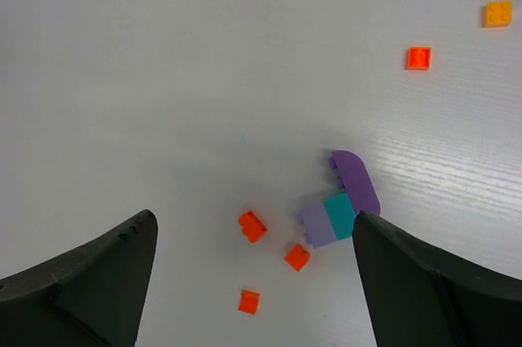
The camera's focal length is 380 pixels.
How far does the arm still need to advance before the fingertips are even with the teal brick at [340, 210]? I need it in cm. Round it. 7 cm
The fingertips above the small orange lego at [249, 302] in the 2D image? Yes
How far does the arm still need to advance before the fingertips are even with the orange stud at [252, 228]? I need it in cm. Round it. 8 cm
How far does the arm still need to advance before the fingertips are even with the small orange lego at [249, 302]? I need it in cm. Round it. 4 cm
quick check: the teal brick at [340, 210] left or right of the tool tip Right
